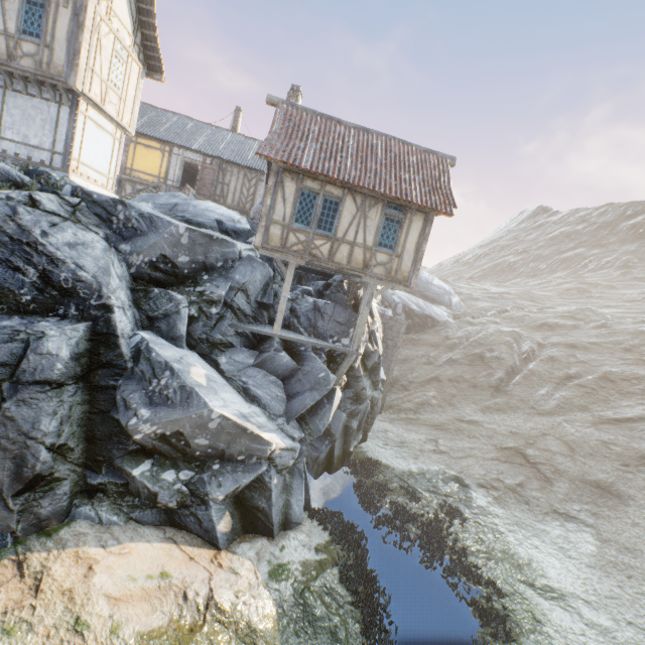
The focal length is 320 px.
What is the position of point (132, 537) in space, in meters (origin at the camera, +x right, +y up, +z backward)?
(-4.79, -5.43, -8.13)

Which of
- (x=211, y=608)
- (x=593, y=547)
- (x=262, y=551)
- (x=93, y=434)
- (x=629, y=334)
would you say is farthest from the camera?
(x=629, y=334)

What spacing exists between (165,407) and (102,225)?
5473 mm

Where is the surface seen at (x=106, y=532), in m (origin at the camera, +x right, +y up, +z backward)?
(-5.25, -5.11, -7.84)

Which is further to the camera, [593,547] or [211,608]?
[593,547]

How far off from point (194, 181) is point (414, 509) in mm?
28457

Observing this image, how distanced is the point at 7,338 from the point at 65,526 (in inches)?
175

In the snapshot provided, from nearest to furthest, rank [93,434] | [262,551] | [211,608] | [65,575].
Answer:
1. [65,575]
2. [211,608]
3. [93,434]
4. [262,551]

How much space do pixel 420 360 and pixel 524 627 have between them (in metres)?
23.8

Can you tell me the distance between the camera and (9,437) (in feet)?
21.5

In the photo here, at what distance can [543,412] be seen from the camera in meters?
24.1

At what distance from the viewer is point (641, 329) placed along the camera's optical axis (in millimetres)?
34000

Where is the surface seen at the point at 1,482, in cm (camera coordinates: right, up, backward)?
(-650, -323, -653)

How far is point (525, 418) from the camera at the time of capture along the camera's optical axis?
23.5 m

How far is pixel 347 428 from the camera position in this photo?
1658 centimetres

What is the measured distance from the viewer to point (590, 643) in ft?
31.9

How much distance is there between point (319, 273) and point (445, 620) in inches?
614

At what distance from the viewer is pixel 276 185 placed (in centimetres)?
1159

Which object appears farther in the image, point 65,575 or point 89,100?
point 89,100

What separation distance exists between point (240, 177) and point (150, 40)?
28.1ft

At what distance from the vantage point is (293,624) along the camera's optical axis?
26.3ft

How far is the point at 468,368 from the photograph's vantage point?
30562mm

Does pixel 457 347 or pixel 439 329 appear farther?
pixel 439 329
